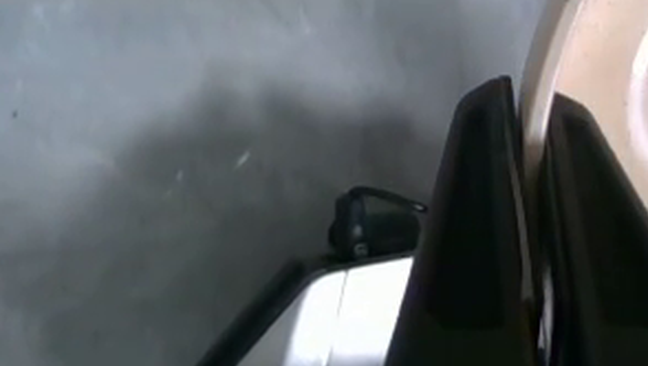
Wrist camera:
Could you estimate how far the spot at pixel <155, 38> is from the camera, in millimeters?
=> 727mm
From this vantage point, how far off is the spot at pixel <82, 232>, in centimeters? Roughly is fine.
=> 73cm
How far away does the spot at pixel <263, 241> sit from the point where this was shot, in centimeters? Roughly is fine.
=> 77cm
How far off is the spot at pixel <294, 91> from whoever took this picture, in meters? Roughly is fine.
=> 0.76m
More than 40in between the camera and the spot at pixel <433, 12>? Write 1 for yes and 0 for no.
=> 0
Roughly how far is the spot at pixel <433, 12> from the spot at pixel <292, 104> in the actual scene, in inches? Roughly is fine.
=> 8in
